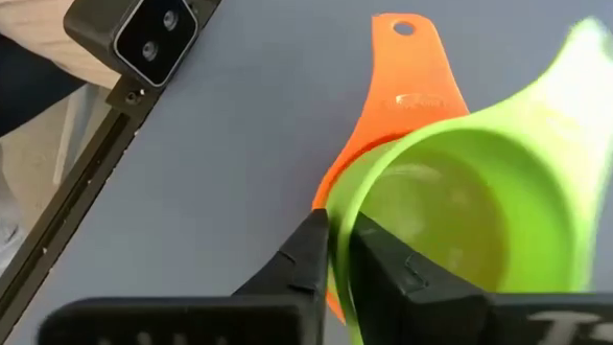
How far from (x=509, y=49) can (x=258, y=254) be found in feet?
0.611

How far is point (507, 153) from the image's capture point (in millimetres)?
115

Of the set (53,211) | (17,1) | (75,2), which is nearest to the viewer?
(75,2)

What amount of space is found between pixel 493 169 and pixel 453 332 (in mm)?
92

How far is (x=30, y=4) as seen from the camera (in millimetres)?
416

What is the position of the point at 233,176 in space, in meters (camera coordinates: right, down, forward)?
(-0.040, 0.002, 0.188)

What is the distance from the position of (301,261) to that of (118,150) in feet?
0.522

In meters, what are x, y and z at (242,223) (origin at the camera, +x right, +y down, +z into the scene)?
(-0.034, 0.027, 0.185)

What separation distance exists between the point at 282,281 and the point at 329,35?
0.554ft

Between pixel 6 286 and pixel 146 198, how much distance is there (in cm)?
8.5

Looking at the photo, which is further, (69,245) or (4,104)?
(4,104)

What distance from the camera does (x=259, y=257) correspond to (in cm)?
18.3

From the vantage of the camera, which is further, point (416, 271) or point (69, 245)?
point (69, 245)

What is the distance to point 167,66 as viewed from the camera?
177mm

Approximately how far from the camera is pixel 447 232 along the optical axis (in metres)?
0.132

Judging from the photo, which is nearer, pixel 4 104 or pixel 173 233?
pixel 173 233

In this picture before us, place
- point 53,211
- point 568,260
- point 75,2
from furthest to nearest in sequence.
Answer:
point 53,211 > point 75,2 > point 568,260

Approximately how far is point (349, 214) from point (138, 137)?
146 mm

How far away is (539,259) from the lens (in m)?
0.120

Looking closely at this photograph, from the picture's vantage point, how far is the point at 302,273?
0.220ft

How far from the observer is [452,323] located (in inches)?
1.82

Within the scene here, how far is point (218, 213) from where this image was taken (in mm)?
186

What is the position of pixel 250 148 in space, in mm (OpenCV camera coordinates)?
(-31, -13, 190)
